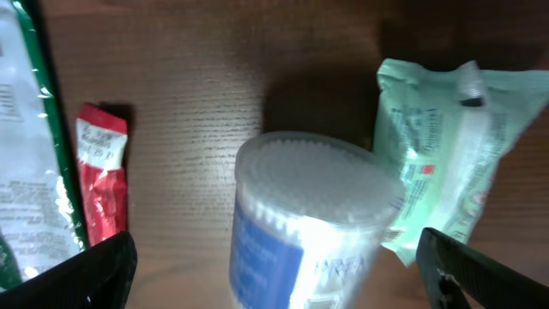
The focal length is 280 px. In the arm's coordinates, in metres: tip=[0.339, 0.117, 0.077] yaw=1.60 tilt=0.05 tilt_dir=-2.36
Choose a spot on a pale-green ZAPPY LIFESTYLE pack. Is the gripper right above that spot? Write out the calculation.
Pale-green ZAPPY LIFESTYLE pack: at (456, 114)
Going straight down, the gripper lands at: (273, 225)
Gap right in the image: about 0.084 m
Gap up in the image: about 0.037 m
Image right, in the arm's axes = (cos(yaw), sin(yaw)) = (cos(1.60), sin(1.60)) = (-0.029, 1.000)
Image up, in the arm's axes = (-sin(yaw), cos(yaw)) = (-1.000, -0.029)
Move = gap right * image right + gap up * image up = 0.084 * (-0.029, 1.000) + 0.037 * (-1.000, -0.029) = (-0.039, 0.083) m
New position = tip + move = (0.339, 0.117) + (-0.039, 0.083) = (0.300, 0.200) m
Distance to move = sqrt((-0.039)^2 + 0.083^2) = 0.092 m
Lined up (within 0.02 m)? 0.092 >= 0.02, so no
